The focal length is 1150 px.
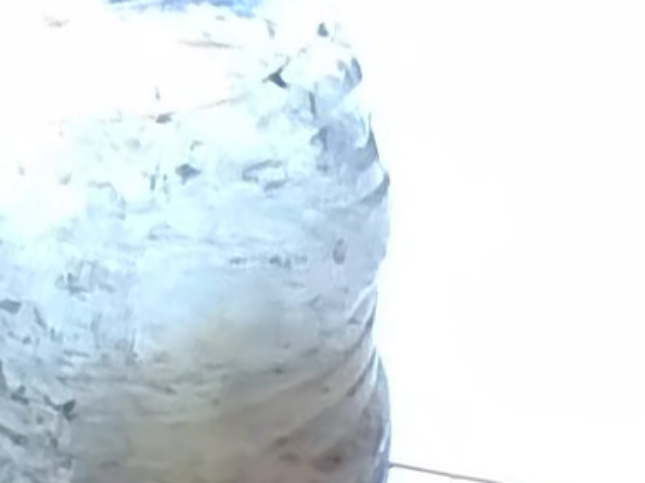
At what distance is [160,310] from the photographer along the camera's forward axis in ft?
1.680

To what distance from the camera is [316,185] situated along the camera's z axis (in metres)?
0.531

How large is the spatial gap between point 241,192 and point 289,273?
0.049 metres

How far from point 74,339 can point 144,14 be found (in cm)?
23.8

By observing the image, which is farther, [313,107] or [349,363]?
[349,363]

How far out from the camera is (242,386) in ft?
1.815

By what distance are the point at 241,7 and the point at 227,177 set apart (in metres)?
0.196

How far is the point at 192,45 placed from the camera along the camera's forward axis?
2.280 feet

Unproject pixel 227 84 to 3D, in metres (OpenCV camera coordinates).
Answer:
(-0.058, -0.096, 0.715)

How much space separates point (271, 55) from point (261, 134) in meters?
0.189

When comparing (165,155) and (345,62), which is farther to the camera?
(345,62)

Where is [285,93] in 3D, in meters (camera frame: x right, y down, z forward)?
(-0.016, -0.066, 0.515)

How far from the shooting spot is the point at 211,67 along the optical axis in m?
0.706

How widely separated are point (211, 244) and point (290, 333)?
0.230ft

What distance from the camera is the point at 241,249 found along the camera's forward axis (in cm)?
51.1

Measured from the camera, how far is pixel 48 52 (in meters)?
0.686

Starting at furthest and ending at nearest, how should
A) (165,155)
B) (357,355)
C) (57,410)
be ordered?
(357,355)
(57,410)
(165,155)

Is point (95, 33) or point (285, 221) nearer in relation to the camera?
point (285, 221)

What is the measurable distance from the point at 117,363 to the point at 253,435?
87 mm

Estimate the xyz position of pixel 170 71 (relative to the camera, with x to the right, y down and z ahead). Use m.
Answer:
(-0.092, -0.104, 0.710)

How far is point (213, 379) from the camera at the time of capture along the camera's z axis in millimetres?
539

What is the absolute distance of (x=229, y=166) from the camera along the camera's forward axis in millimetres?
498

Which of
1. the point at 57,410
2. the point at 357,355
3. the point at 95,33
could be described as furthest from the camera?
the point at 95,33
